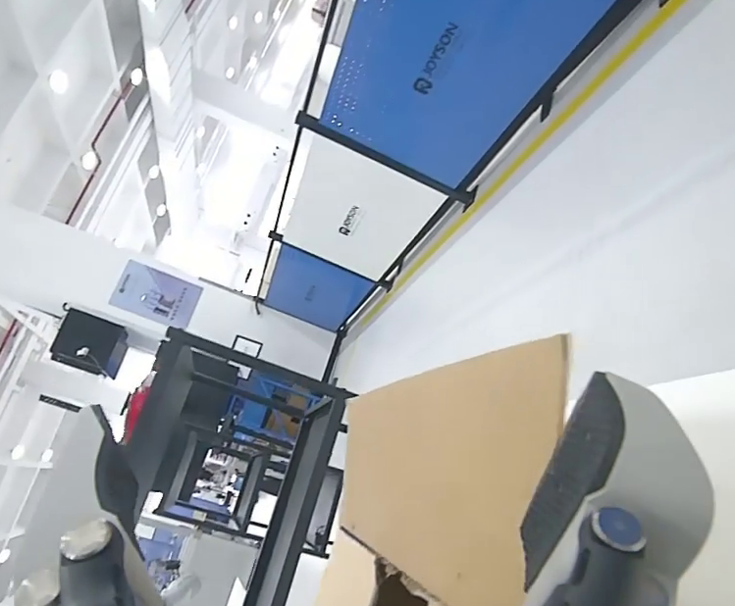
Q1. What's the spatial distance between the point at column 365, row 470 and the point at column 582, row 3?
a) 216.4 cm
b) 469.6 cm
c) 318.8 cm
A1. a

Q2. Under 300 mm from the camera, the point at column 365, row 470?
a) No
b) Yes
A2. a

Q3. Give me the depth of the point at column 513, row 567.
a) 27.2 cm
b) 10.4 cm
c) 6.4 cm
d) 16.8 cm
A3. d

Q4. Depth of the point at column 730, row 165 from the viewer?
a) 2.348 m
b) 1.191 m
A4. b

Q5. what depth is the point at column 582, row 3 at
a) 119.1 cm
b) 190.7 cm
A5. b

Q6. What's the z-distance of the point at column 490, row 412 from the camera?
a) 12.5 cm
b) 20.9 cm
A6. b

